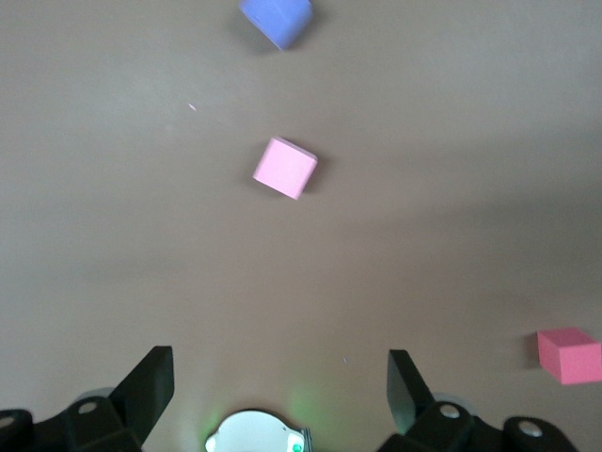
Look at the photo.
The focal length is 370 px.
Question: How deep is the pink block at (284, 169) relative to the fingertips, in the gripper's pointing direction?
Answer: 32.9cm

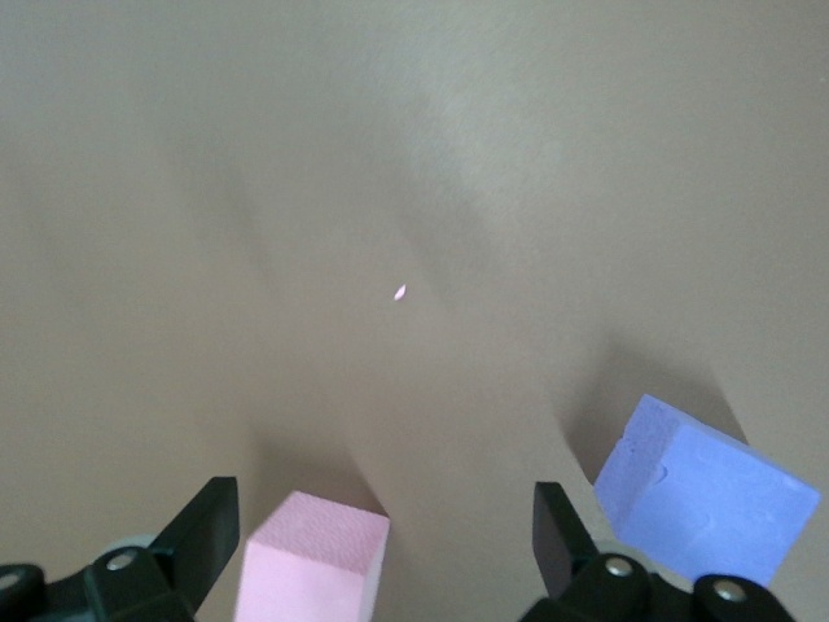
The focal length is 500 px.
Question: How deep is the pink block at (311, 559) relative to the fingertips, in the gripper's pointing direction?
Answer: 6.8cm

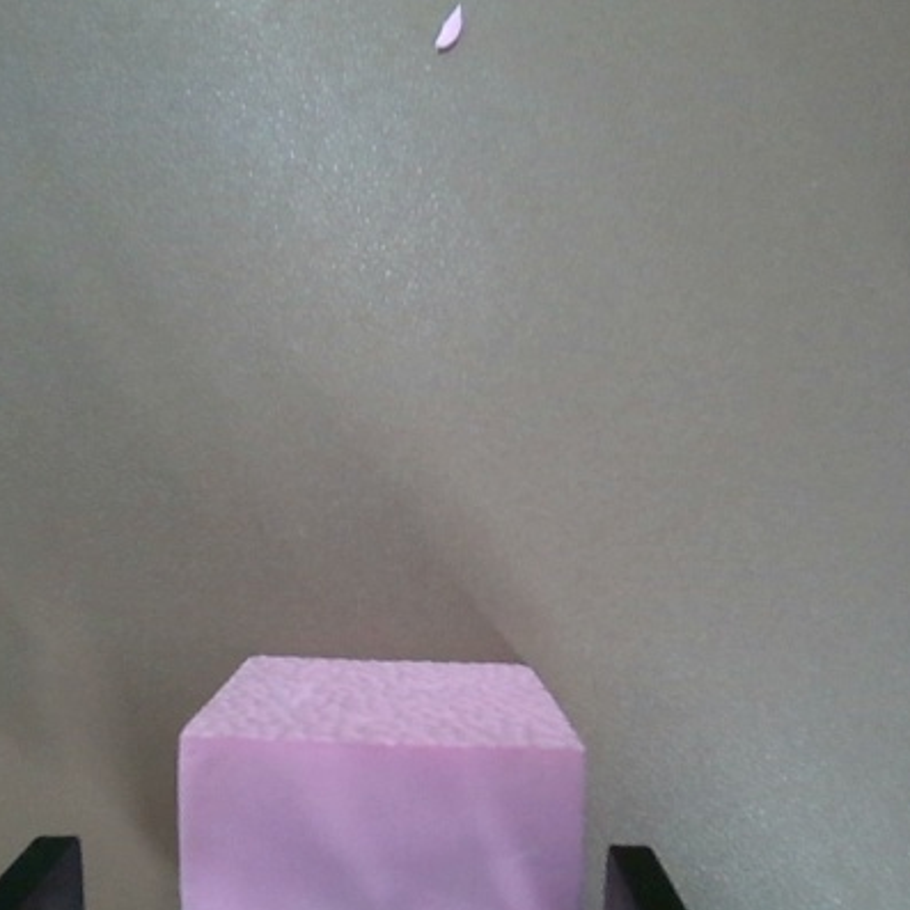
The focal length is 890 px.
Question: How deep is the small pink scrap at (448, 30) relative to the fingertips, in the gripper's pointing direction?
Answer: 2.7cm

